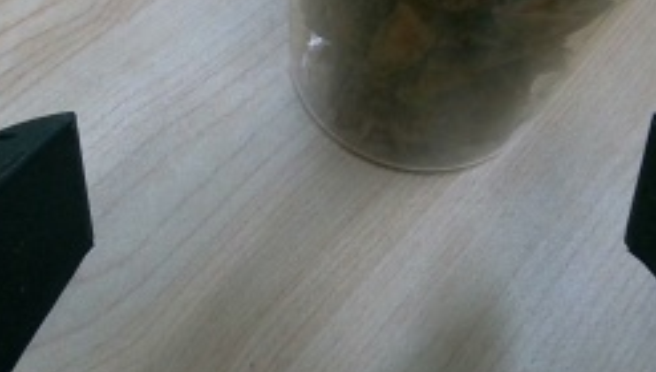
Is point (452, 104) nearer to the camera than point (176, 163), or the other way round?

point (452, 104)

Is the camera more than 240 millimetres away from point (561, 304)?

no

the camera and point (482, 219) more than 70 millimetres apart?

yes

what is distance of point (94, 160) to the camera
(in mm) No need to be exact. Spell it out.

one hundred thirty-eight millimetres

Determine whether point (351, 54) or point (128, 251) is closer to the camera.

point (351, 54)

